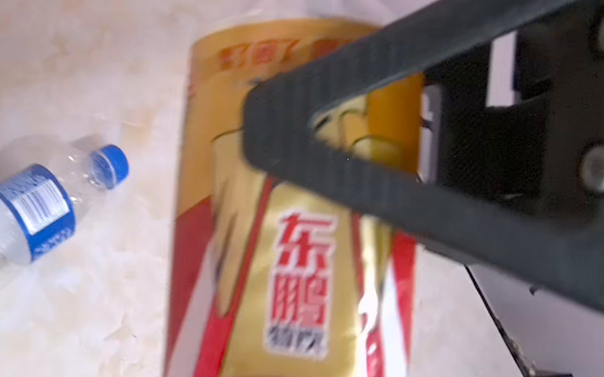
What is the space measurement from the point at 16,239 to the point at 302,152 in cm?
27.2

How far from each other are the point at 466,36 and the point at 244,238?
51mm

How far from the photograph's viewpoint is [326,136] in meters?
0.106

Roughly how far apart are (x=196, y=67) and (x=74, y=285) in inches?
11.63

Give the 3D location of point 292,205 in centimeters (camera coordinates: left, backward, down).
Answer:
(0.3, -10.9, 0.4)

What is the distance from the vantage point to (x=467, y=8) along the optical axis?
9.9 centimetres

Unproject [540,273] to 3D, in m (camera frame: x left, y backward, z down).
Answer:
(-0.037, -0.095, 0.014)

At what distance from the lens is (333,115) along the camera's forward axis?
0.107m

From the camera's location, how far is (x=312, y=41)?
0.381 ft

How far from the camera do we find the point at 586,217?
101 millimetres

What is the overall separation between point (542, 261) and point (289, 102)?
5.0cm

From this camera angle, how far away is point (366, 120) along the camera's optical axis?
110 mm

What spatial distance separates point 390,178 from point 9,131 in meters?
0.368

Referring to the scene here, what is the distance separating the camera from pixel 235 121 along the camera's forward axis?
0.111 metres

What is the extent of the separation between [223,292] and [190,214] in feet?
0.061

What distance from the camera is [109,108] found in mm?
438

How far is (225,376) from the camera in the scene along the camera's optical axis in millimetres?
105

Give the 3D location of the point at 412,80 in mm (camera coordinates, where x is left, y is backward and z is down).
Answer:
(-21, -120, -20)
